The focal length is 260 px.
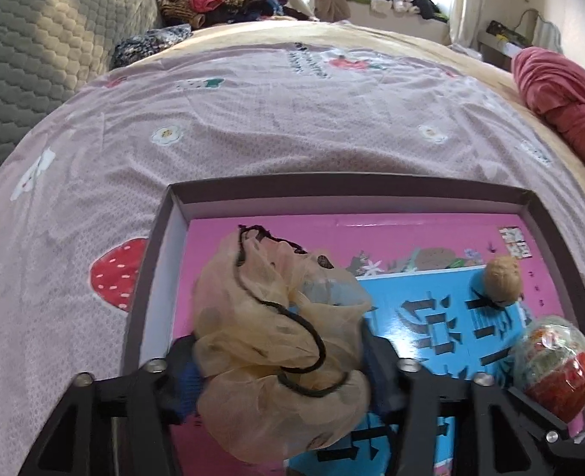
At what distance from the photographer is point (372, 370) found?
7.8 centimetres

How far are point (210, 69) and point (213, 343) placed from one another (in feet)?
1.403

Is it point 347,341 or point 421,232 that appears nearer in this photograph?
point 347,341

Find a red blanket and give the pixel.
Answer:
(571,114)

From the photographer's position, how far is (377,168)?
19.4cm

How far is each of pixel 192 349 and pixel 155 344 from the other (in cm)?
4.2

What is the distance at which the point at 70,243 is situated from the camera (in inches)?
6.10

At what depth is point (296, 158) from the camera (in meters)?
0.196

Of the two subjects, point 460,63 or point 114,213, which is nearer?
point 114,213

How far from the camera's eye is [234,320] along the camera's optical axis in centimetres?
8.5

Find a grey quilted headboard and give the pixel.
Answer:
(11, 58)

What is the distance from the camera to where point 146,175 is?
19.5cm

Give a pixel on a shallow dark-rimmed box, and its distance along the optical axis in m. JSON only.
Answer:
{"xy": [332, 182], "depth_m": 0.164}

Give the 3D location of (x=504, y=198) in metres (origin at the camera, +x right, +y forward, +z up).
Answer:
(0.185, 0.173, 0.035)

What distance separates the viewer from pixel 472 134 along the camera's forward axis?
0.248m

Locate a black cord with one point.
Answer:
(321, 348)

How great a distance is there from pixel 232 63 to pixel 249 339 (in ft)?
1.465

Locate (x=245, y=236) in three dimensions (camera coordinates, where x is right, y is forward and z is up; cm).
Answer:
(-1.8, 10.1, 0.0)

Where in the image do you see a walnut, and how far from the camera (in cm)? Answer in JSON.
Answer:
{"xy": [502, 281], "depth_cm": 12.1}

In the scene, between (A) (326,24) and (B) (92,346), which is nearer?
(B) (92,346)

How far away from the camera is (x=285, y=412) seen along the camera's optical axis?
72 millimetres

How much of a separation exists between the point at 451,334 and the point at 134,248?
0.686ft
